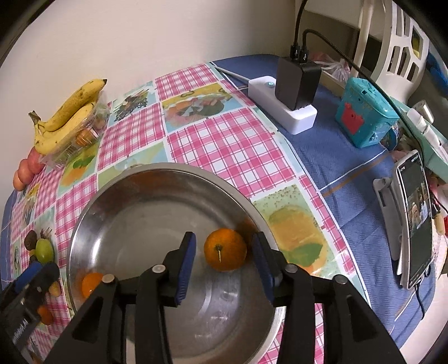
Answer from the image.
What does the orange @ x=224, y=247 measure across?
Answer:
3.5 cm
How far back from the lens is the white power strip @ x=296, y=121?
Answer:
19.3 cm
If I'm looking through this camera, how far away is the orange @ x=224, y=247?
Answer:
13.0 cm
